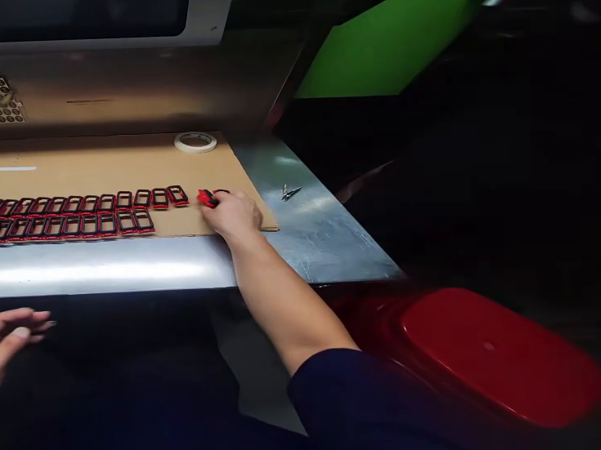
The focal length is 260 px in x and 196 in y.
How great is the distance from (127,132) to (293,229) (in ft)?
1.644

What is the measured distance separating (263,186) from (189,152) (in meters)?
0.210

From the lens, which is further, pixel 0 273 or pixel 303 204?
pixel 303 204

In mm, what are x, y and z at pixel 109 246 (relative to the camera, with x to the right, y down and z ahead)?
(-282, 54, 365)

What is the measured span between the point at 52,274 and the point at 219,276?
10.68 inches

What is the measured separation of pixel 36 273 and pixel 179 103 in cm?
60.9

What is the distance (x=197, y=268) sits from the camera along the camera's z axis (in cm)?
41.8

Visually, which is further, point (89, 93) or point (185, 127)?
point (185, 127)

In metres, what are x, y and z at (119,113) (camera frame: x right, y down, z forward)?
(-0.376, -0.370, 0.522)

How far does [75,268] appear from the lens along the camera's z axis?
31.4cm

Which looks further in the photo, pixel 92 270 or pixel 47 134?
pixel 47 134

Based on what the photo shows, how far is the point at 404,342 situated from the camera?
829mm

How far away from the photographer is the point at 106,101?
48.7 cm

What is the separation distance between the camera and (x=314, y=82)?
2.222 ft

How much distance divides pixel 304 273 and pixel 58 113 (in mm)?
692

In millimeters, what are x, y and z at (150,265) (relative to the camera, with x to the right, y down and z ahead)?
(-207, 92, 381)

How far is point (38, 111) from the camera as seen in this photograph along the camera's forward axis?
402 millimetres

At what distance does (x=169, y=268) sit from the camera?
394mm

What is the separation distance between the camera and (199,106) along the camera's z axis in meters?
0.622

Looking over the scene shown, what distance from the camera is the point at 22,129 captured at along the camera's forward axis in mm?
398

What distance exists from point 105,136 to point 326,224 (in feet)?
1.925
